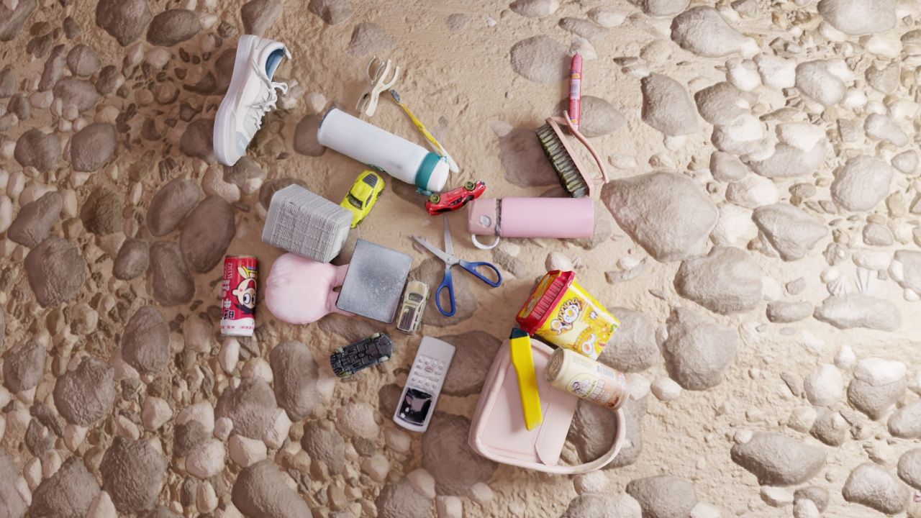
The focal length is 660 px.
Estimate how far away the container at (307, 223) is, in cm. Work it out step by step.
Opposite edges: (268, 207), (347, 238)
True size across the line of sight ≈ 13.7 cm
Size in the image = sqrt((347 - 268)^2 + (238 - 207)^2) = 85 px
Depth = focal length * true size / size in the image = 660 * 13.7 / 85 = 106.4 cm
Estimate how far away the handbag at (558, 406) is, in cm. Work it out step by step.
Opposite edges: (471, 420), (626, 420)
True size across the line of sight ≈ 23.8 cm
Size in the image = 626 - 471 = 155 px
Depth = focal length * true size / size in the image = 660 * 23.8 / 155 = 101.3 cm
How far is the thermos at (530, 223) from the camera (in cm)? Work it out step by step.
Opposite edges: (468, 224), (594, 220)
True size across the line of sight ≈ 20.4 cm
Size in the image = sqrt((594 - 468)^2 + (224 - 220)^2) = 126 px
Depth = focal length * true size / size in the image = 660 * 20.4 / 126 = 106.9 cm
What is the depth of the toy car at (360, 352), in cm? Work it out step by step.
Opposite edges: (331, 366), (392, 343)
True size across the line of sight ≈ 10.5 cm
Size in the image = sqrt((392 - 331)^2 + (366 - 343)^2) = 65 px
Depth = focal length * true size / size in the image = 660 * 10.5 / 65 = 106.6 cm
